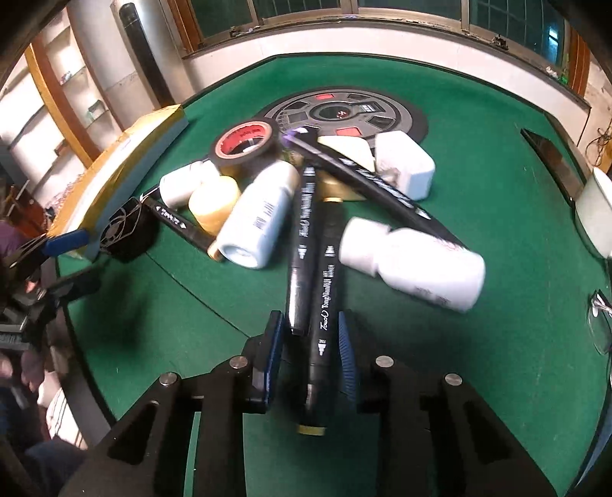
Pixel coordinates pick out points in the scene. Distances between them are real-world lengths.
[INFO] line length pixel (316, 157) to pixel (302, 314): 97 mm
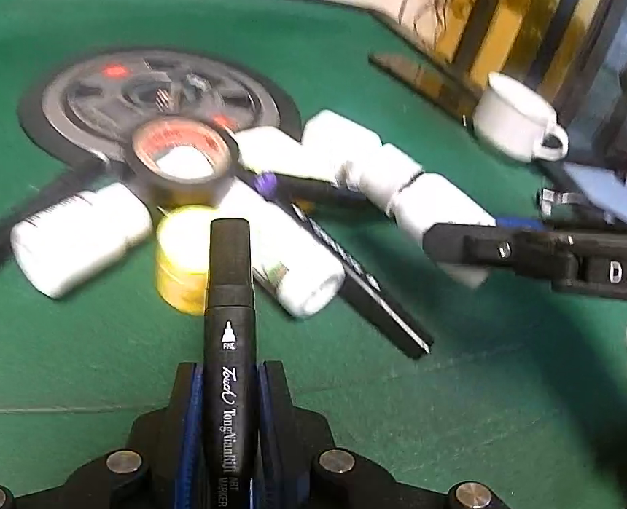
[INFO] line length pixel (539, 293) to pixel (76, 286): 307 mm
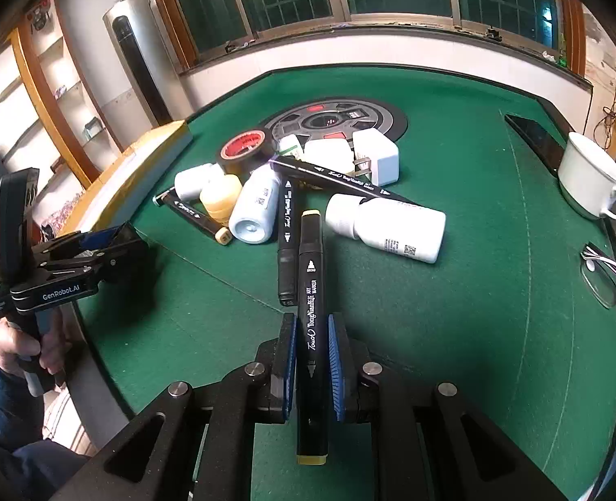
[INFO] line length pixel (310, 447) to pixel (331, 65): 836 mm
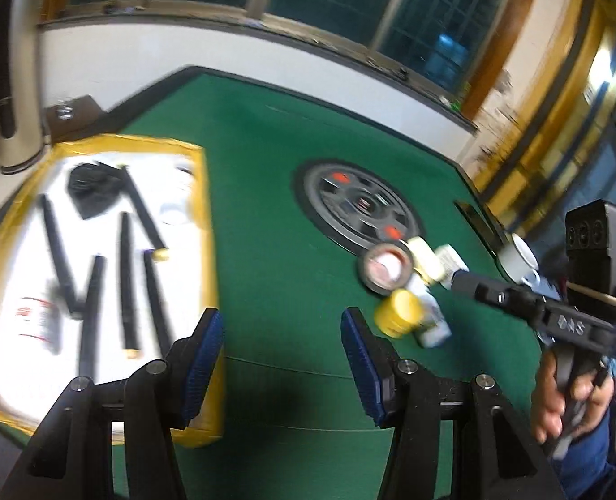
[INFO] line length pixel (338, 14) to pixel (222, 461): 1703 mm
